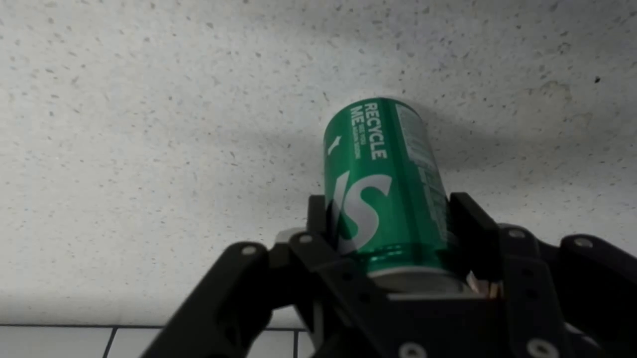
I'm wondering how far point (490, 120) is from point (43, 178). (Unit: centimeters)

around 28.0cm

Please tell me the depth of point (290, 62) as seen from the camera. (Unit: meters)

around 0.179m

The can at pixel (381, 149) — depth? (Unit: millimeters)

around 161mm

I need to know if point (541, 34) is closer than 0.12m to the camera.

no

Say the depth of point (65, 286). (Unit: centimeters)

around 34.1cm

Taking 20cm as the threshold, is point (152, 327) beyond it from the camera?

yes

